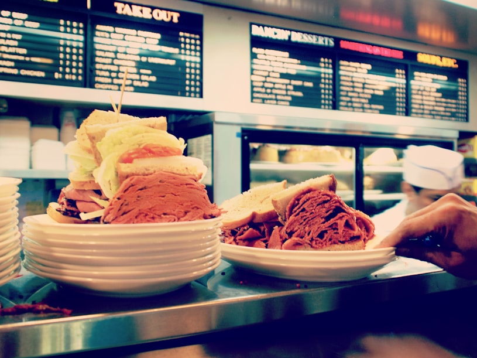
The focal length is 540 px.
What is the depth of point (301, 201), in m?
0.770
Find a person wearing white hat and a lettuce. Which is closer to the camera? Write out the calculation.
Person wearing white hat: at (422, 183), depth: about 197.9 cm
Lettuce: at (123, 145), depth: about 68.9 cm
Depths: 68.9 < 197.9
Closer: lettuce
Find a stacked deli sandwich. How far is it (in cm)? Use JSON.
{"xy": [131, 174], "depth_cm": 66.6}
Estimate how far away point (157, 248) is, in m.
0.622
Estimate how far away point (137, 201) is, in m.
0.650
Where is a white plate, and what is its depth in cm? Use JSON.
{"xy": [124, 283], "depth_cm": 61.5}
